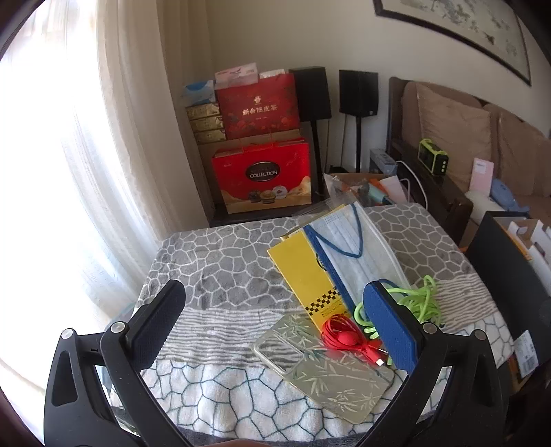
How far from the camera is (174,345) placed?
23.7 centimetres

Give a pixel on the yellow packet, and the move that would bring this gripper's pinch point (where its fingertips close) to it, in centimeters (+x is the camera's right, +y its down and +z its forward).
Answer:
(303, 272), offset (3.4, 2.3, 10.7)

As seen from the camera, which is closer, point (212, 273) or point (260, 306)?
point (260, 306)

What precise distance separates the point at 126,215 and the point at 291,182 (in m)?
0.532

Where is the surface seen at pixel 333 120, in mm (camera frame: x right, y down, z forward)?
(306, -517, 971)

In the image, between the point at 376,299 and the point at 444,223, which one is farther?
the point at 444,223

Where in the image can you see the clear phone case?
(324, 364)

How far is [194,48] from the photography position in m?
0.645

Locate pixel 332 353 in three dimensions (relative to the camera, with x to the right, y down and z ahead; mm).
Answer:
(67, 151, 204)

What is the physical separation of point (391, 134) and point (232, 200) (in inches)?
34.69

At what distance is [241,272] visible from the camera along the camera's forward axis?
0.336 m

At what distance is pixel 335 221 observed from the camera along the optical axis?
26.4cm

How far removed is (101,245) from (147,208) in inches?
6.37

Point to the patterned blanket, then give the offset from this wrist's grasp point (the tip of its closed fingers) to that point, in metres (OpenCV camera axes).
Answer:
(214,261), offset (-0.106, 0.036, 0.232)

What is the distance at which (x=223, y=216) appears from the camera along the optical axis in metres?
0.809

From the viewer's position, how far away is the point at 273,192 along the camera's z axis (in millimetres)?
754

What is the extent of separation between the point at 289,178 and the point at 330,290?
0.542 m

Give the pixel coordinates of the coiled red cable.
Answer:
[344, 335]

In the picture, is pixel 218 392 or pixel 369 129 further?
pixel 369 129

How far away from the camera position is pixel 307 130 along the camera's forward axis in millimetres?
923

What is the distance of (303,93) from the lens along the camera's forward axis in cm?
70.5
